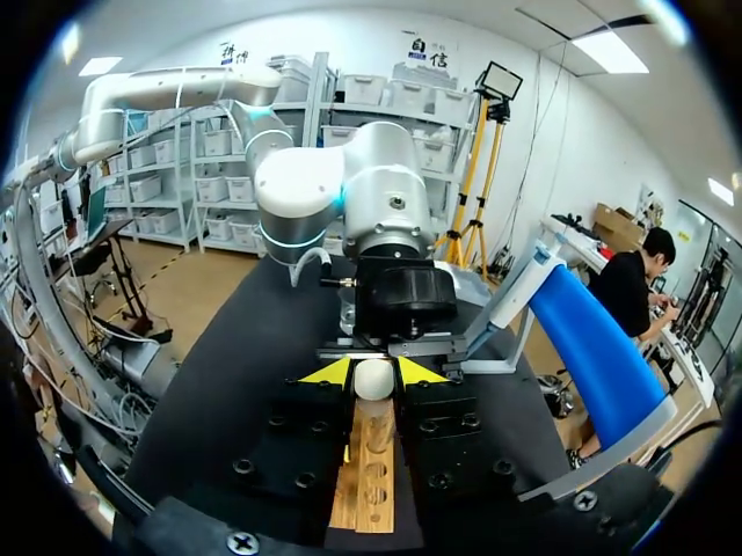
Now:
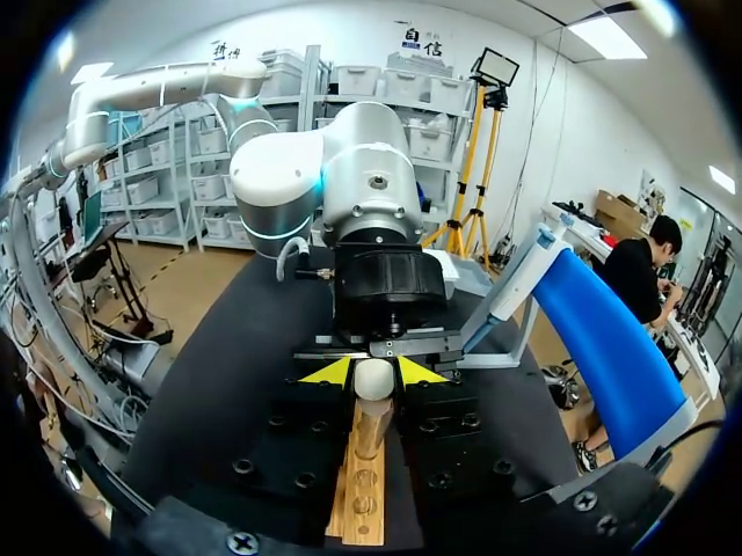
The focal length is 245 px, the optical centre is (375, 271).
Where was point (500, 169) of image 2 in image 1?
[500, 181]
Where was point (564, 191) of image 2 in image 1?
[562, 204]
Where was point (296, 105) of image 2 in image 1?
[302, 112]
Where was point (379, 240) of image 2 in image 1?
[397, 255]
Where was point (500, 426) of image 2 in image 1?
[497, 427]
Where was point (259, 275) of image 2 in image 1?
[267, 279]
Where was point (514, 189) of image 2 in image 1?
[513, 201]
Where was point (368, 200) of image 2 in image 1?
[387, 219]
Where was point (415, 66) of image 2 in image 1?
[420, 77]
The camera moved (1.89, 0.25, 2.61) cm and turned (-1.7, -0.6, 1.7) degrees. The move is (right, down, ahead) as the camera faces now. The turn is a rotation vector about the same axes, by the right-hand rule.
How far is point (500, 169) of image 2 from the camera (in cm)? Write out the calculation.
Same point in image 1: (500, 181)
Lens distortion: too large to triangulate
Depth by eye ≈ 204.9 cm
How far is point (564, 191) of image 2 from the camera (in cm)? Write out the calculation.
Same point in image 1: (562, 204)
Lens distortion: too large to triangulate
Depth by eye ≈ 208.2 cm
